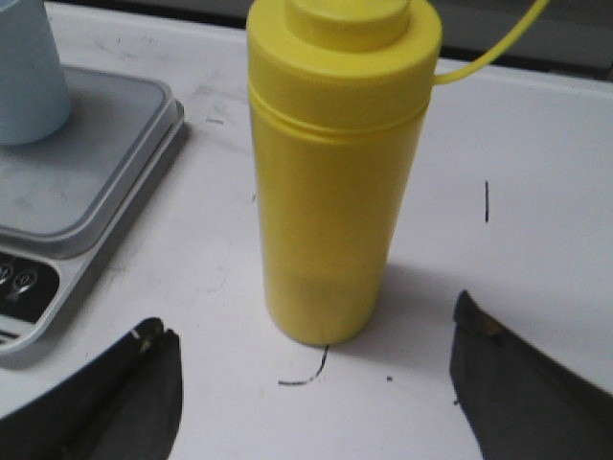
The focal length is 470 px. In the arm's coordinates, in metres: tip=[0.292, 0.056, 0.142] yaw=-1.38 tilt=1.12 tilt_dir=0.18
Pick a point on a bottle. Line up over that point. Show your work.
Bottle: at (341, 69)
Where the gripper would land: below the image
Gap right in the image ≈ 0.008 m
Gap up in the image ≈ 0.065 m
Image right, in the arm's axes = (cos(yaw), sin(yaw)) = (cos(-1.38), sin(-1.38)) = (0.190, -0.982)
Image up, in the arm's axes = (-sin(yaw), cos(yaw)) = (0.982, 0.190)
Move = gap right × image right + gap up × image up = 0.008 × (0.190, -0.982) + 0.065 × (0.982, 0.190) = (0.065, 0.004) m
Goal = tip + move = (0.292, 0.056) + (0.065, 0.004) = (0.357, 0.060) m
Distance to move = √(0.065² + 0.004²) = 0.065 m
Lined up before the move (within 0.02 m)? 0.065 ≥ 0.02, so no
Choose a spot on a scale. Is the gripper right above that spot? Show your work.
Scale: at (73, 184)
Where the gripper would land: below the image
Gap right in the image ≈ -0.137 m
Gap up in the image ≈ 0.149 m
Image right, in the arm's axes = (cos(yaw), sin(yaw)) = (cos(-1.38), sin(-1.38)) = (0.190, -0.982)
Image up, in the arm's axes = (-sin(yaw), cos(yaw)) = (0.982, 0.190)
Move = gap right × image right + gap up × image up = -0.137 × (0.190, -0.982) + 0.149 × (0.982, 0.190) = (0.120, 0.163) m
Goal = tip + move = (0.292, 0.056) + (0.120, 0.163) = (0.412, 0.219) m
Distance to move = √(0.120² + 0.163²) = 0.202 m
Lined up (within 0.02 m)? 0.202 ≥ 0.02, so no
